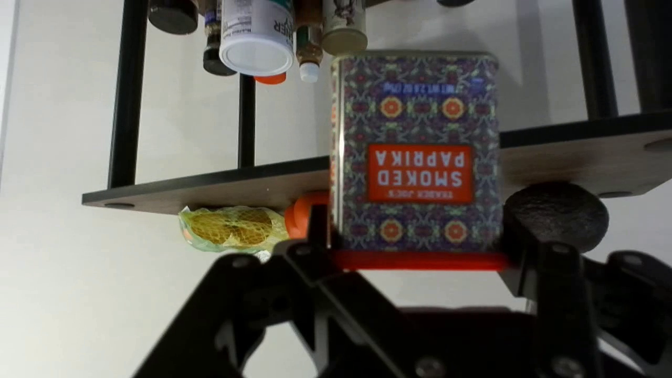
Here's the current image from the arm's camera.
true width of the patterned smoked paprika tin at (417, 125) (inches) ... 2.4
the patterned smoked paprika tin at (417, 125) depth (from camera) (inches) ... 5.5
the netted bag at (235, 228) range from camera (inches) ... 19.5
